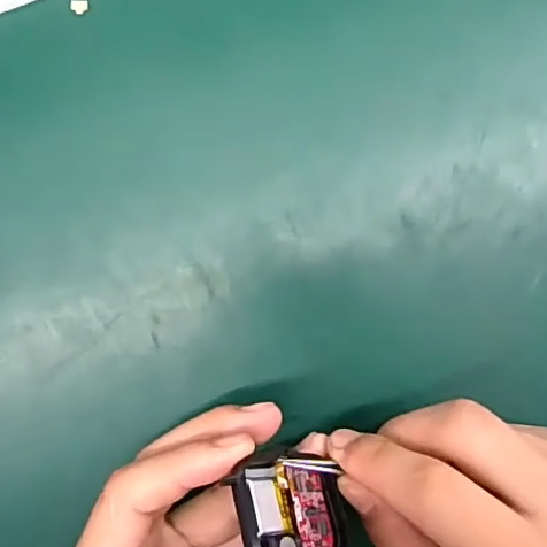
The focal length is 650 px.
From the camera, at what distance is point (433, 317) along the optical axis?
0.910 ft

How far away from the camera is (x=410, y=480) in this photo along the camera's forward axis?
20.3cm

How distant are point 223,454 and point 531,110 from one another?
19.2 centimetres

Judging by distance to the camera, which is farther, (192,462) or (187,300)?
(187,300)

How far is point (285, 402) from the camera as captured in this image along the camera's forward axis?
0.277 metres

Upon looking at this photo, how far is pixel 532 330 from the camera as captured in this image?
279 mm

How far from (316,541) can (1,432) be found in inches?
5.70

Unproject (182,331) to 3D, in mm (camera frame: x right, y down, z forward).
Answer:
(-39, 25, 274)

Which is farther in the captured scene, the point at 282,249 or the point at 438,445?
the point at 282,249

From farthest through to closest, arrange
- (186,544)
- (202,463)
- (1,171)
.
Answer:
(1,171) > (186,544) > (202,463)

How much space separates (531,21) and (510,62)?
18 mm

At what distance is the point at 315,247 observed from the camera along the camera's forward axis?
0.278m

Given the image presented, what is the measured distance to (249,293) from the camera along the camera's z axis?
0.277 metres

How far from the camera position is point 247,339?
27.6 cm

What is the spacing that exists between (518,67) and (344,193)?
0.089m

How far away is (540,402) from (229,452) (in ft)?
0.475

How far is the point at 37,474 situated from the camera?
0.274 meters

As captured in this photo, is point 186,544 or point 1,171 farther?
point 1,171

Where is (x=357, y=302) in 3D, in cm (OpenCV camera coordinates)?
(3.6, 1.3, 27.9)

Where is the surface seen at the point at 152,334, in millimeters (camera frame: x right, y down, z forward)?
(-51, 26, 274)

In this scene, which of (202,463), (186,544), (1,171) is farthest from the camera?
(1,171)

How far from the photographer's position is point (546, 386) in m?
0.277
